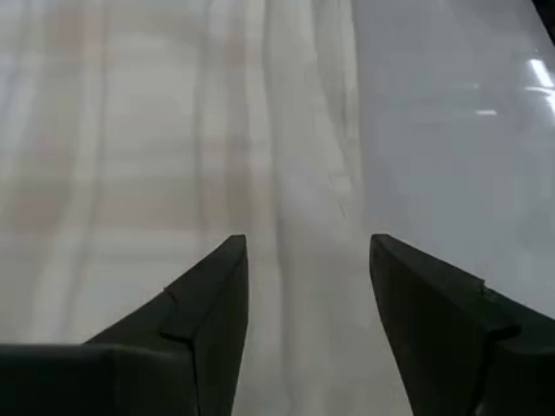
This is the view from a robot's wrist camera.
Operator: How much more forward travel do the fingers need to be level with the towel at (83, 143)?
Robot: 7.2 cm
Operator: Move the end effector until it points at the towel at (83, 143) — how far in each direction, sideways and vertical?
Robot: left by 8.7 cm / up by 1.3 cm
